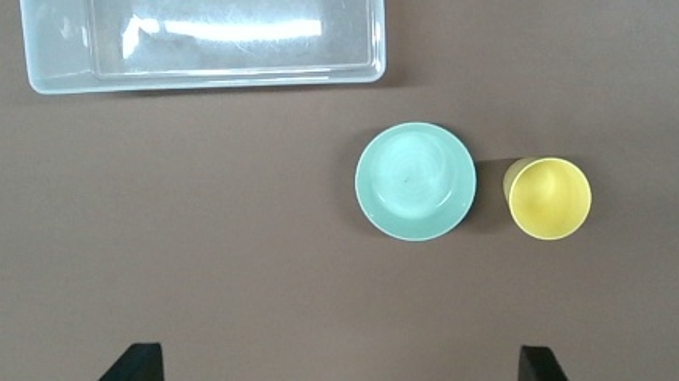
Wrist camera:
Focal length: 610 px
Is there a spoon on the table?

No, there is not.

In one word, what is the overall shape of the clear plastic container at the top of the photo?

Rectangular

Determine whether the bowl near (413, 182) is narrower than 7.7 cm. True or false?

false

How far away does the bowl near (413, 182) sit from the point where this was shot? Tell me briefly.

64.2 cm from the camera.

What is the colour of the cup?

Yellow

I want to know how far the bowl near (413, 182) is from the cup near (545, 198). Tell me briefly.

About 13.8 cm.

